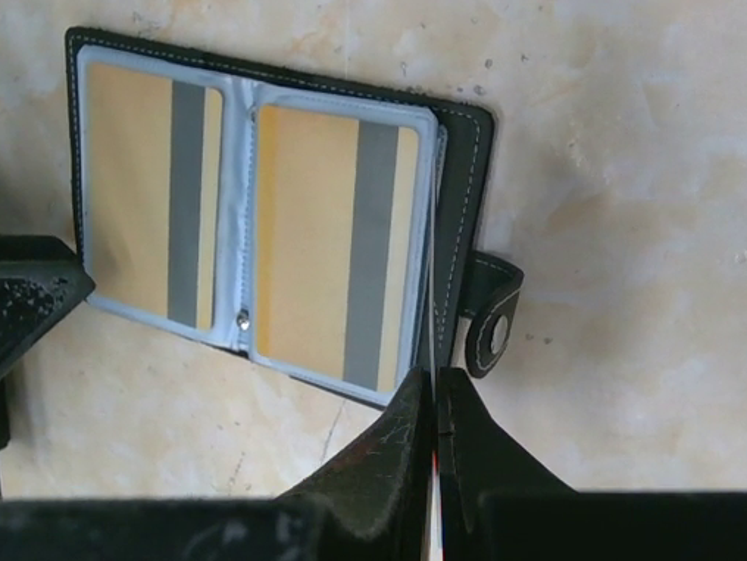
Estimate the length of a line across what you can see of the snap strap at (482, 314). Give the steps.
True size ≈ 1.6 cm
Edges: (463, 310), (513, 322)
Apparent size = √((513 - 463)² + (322 - 310)²) = 51 px
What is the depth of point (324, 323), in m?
0.209
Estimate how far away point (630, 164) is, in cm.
17.2
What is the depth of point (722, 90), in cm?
15.9
